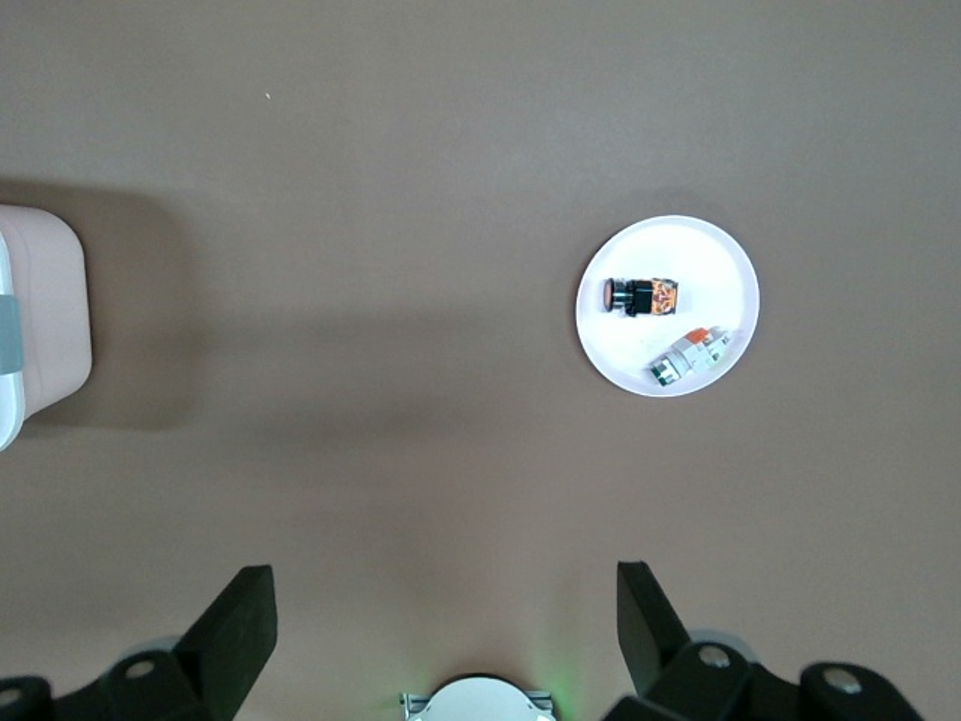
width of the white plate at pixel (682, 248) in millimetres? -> About 185 millimetres
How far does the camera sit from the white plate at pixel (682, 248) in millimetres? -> About 581 millimetres
